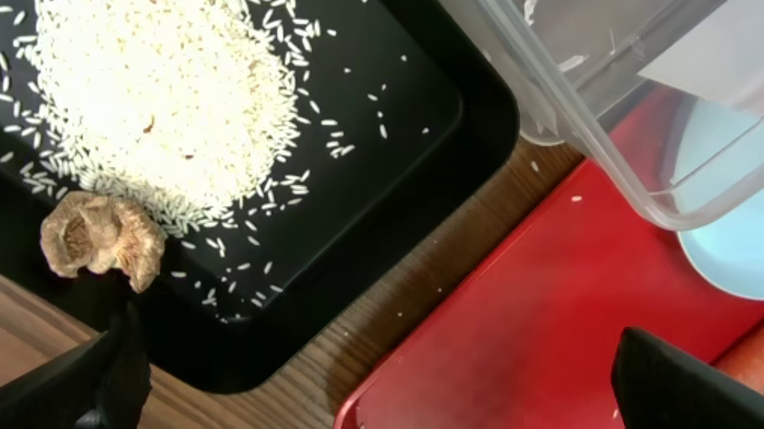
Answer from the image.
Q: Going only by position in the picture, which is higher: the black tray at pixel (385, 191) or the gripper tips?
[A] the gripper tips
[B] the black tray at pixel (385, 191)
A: [B]
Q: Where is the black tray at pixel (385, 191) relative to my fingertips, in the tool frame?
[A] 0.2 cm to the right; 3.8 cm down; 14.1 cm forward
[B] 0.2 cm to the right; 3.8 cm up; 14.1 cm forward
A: [A]
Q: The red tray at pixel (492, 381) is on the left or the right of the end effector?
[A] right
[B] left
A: [A]
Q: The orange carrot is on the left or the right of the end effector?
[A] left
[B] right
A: [B]
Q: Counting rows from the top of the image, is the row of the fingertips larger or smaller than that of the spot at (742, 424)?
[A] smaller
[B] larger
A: [A]
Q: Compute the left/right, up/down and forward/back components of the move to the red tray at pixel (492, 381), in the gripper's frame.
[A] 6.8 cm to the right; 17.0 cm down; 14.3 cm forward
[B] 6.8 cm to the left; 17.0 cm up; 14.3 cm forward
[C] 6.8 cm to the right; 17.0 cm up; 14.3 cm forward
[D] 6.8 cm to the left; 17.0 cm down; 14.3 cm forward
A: [A]
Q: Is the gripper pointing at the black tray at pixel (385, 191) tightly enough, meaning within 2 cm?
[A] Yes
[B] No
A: [B]
